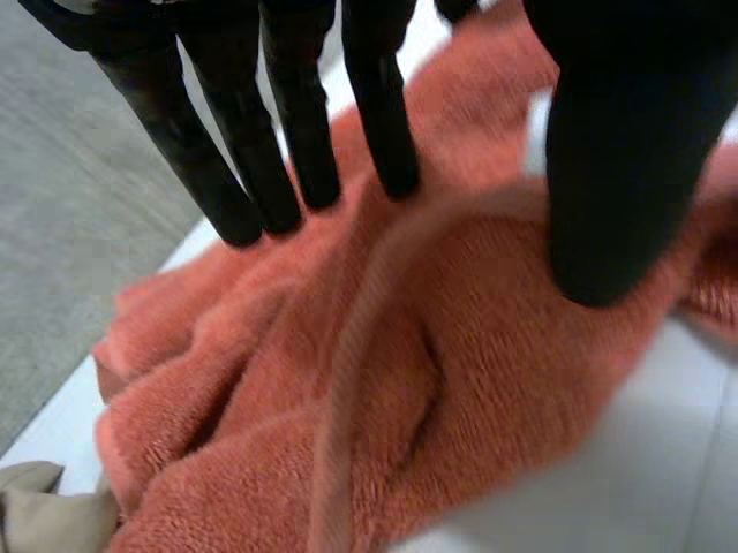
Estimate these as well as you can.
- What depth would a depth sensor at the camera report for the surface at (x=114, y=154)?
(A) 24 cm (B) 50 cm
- B
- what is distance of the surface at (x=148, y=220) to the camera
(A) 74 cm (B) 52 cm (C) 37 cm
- B
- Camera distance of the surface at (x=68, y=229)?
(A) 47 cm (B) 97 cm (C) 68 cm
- A
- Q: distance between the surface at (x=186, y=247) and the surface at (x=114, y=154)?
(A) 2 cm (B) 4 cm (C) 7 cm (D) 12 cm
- D
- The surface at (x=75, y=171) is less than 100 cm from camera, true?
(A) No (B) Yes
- B
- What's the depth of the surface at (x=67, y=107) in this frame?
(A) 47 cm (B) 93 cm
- A
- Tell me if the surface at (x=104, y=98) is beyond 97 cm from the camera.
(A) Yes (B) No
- B
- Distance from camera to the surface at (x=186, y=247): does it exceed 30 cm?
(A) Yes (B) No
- A
